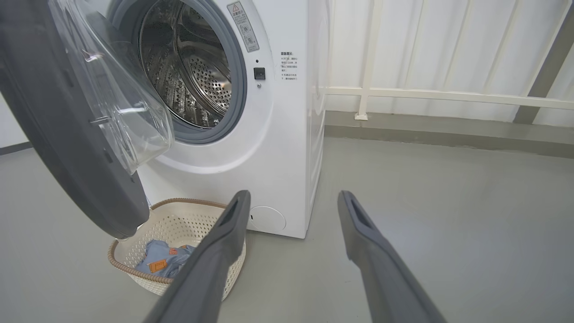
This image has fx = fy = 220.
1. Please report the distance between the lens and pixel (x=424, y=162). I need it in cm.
Around 96.6 centimetres.
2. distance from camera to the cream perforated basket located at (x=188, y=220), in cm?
Around 63.8 centimetres.
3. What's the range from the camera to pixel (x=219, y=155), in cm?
Around 54.8 centimetres.
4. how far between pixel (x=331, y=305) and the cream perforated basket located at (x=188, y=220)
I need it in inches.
Around 17.2 inches.
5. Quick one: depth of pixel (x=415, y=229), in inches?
Around 25.7 inches.
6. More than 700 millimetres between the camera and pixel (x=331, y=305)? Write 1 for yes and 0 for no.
0
